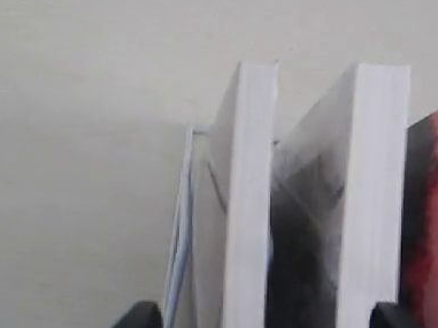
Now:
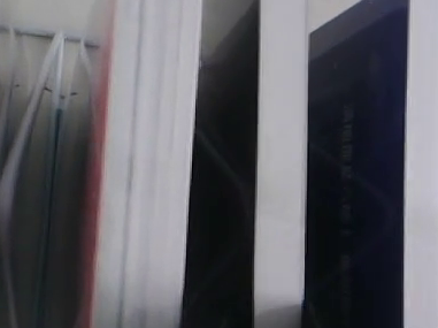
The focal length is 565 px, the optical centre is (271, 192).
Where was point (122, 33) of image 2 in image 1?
out of view
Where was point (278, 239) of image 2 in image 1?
out of view
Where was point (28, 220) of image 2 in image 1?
hidden
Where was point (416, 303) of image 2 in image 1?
out of view
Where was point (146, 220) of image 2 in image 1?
out of view
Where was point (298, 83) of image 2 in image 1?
out of view
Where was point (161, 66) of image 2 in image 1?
out of view
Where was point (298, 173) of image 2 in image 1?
out of view
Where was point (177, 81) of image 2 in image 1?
out of view
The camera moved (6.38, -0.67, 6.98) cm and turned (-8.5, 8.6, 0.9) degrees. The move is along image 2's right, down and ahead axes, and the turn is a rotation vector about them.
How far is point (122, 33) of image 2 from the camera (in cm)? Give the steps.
Same point in image 1: out of view, so can't triangulate
Depth by eye ≈ 10.9 cm
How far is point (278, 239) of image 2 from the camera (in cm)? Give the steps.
Same point in image 1: out of view, so can't triangulate
Depth by eye ≈ 11.1 cm
